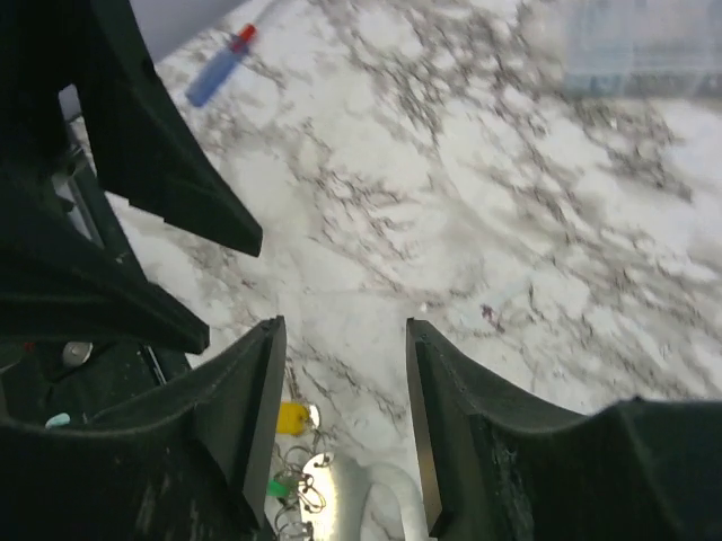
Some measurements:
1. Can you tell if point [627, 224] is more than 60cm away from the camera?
No.
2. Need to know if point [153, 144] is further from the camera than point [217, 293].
No.
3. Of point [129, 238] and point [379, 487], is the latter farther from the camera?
No.
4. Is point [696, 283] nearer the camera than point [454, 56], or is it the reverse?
Point [696, 283].
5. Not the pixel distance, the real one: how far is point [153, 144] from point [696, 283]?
Roughly 33.5cm in a straight line.
